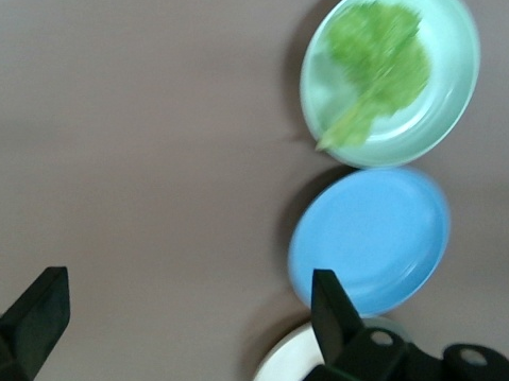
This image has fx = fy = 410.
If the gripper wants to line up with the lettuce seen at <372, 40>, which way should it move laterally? Right.
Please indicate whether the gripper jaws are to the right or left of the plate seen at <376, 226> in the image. Left.
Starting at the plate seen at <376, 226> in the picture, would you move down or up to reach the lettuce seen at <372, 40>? Up.
